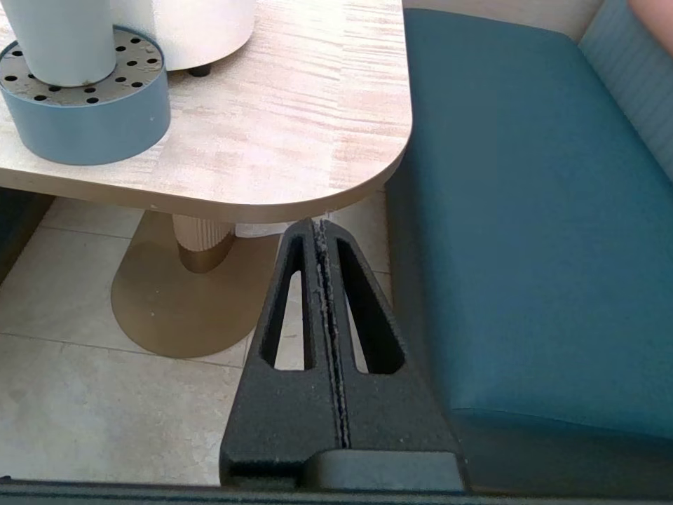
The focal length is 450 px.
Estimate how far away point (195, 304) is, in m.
1.107
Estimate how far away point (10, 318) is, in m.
1.057
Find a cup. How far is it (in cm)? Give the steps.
Position in the image: (58, 38)
Edge pixels: (19, 43), (114, 43)
Apparent size = 114 - 19 = 95 px
Actual size ~ 6.1 cm
Distance = focal length * actual size / apparent size = 450 * 6.1 / 95 = 28.9 cm
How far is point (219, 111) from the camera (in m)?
0.392
